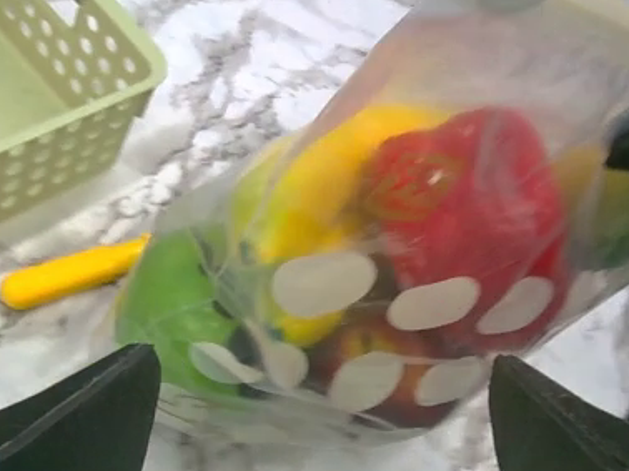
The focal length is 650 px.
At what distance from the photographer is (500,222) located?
20.5cm

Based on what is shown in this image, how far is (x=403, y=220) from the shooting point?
0.652 ft

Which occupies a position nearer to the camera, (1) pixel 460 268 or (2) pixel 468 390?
(1) pixel 460 268

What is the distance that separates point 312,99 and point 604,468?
1.461ft

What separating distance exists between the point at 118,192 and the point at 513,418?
0.312m

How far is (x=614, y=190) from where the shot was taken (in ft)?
0.729

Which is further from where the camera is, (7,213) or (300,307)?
(7,213)

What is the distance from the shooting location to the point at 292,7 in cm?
54.8

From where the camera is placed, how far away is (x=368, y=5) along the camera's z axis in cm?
59.7

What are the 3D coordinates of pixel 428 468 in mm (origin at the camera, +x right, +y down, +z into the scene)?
(69, 141, 382)

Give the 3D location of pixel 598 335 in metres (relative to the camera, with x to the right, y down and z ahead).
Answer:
(0.230, 0.081, 0.511)

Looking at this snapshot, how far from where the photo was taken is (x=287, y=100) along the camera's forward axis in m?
0.490

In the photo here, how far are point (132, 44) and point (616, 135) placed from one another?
23.7 centimetres

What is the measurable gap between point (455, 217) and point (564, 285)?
6.5 cm

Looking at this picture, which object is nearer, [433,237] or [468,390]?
[433,237]

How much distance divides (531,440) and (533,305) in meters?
0.129

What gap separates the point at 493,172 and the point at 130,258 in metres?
0.219

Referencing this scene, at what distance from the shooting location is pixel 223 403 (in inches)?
9.84

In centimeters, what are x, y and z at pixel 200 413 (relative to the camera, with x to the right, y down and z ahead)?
(-4.6, 7.2, 26.2)

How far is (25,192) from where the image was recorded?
1.099ft

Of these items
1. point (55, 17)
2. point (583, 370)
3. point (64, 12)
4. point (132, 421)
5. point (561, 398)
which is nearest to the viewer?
point (561, 398)

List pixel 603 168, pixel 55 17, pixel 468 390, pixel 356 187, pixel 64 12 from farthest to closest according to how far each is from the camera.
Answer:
pixel 64 12 > pixel 55 17 > pixel 468 390 > pixel 603 168 > pixel 356 187

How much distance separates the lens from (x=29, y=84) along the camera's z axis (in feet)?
1.301
